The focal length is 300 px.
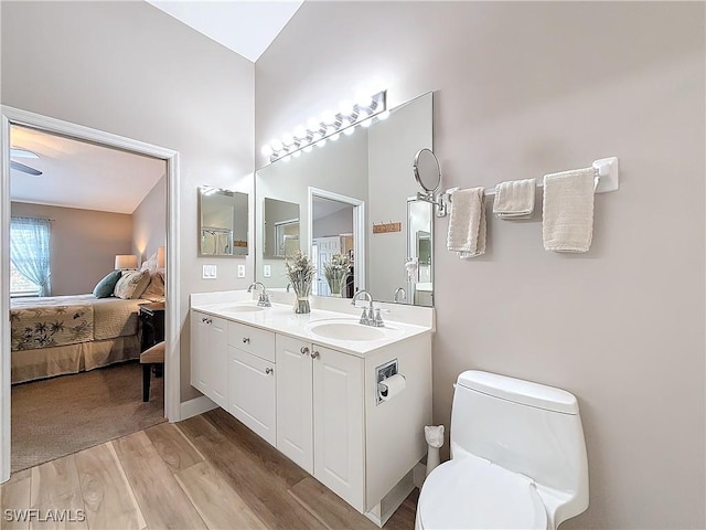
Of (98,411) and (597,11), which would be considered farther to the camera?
(98,411)

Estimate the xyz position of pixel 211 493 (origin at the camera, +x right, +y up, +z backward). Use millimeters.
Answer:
(-714, -1147, -1534)

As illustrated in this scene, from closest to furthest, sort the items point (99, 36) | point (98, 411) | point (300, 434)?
point (300, 434) → point (99, 36) → point (98, 411)

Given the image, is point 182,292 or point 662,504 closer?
point 662,504

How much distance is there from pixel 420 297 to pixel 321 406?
0.74 meters

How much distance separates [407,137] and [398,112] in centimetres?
16

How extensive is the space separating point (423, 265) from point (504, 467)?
3.05 ft

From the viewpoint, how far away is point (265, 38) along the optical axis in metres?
2.54

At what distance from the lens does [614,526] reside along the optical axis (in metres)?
1.11

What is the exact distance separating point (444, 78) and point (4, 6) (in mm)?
2384

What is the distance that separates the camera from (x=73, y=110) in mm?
1849

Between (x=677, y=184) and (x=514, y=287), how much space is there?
0.60 metres

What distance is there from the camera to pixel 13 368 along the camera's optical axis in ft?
9.37

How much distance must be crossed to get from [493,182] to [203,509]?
6.64 feet

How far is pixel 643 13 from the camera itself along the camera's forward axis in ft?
3.39

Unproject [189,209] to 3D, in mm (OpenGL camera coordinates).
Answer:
(-1259, 428, -2342)

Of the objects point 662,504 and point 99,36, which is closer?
point 662,504

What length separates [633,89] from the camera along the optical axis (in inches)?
41.4

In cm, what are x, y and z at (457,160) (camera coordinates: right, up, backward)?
(51, 51, -149)

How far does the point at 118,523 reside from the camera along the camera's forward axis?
135 centimetres

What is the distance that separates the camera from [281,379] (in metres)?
1.53

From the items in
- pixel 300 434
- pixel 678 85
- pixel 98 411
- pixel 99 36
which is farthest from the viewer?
pixel 98 411

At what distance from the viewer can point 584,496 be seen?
1035 mm
